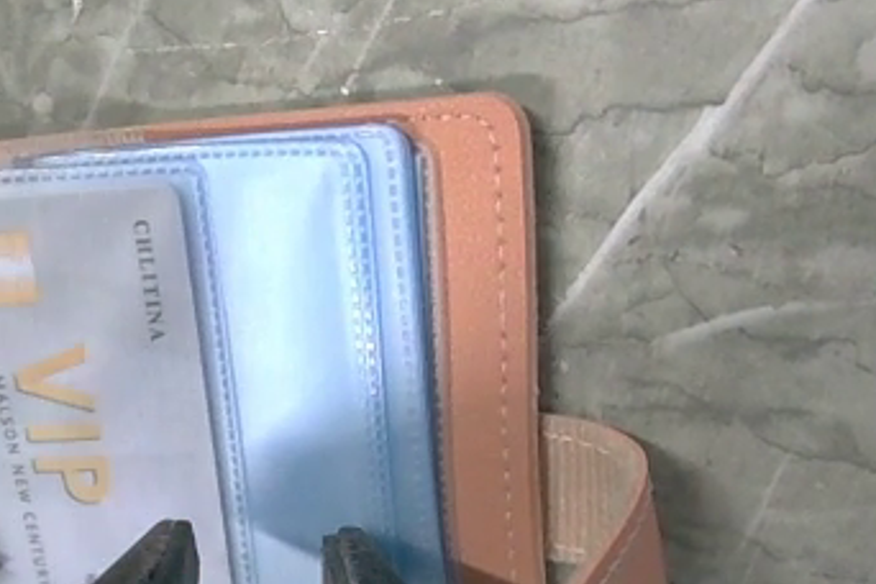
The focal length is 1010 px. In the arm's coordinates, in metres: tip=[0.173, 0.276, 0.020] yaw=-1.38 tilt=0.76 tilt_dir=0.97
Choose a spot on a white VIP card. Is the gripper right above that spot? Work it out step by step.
White VIP card: at (26, 313)
Where the gripper would land: (292, 526)
Error right in the image ≈ -0.039 m
Error up in the image ≈ 0.031 m
Image right, in the arm's axes = (cos(yaw), sin(yaw)) = (cos(-1.38), sin(-1.38)) = (0.190, -0.982)
Image up, in the arm's axes = (-sin(yaw), cos(yaw)) = (0.982, 0.190)
Move = error right × image right + error up × image up = -0.039 × (0.190, -0.982) + 0.031 × (0.982, 0.190) = (0.023, 0.044) m
Goal = tip + move = (0.173, 0.276) + (0.023, 0.044) = (0.196, 0.320) m
Length of the move = √(0.023² + 0.044²) = 0.050 m
Lined up (within 0.02 m)? 0.050 ≥ 0.02, so no
